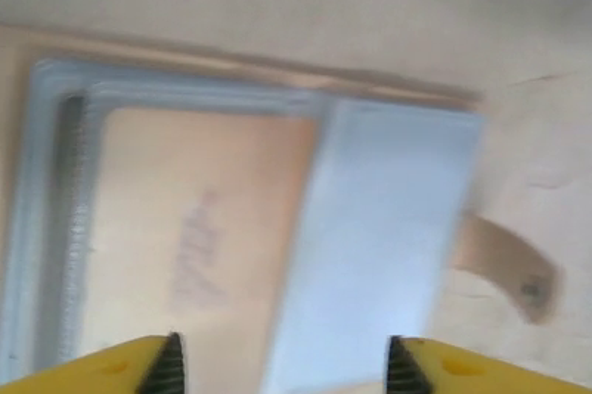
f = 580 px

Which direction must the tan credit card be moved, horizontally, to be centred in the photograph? right
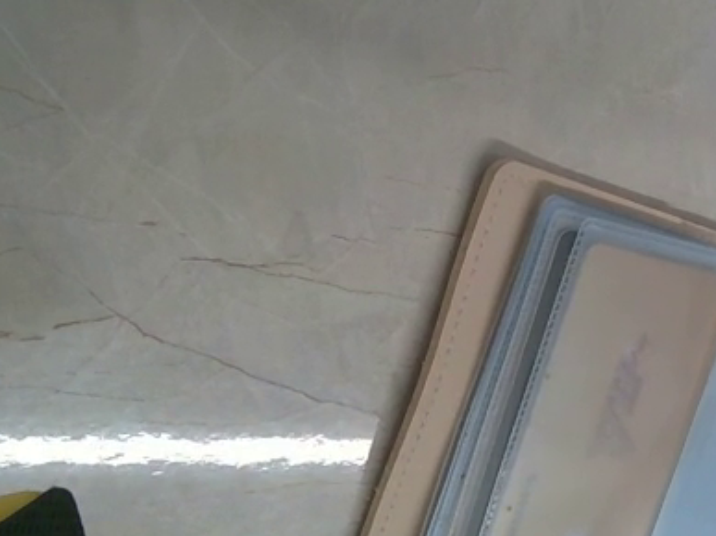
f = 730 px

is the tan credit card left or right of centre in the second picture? right
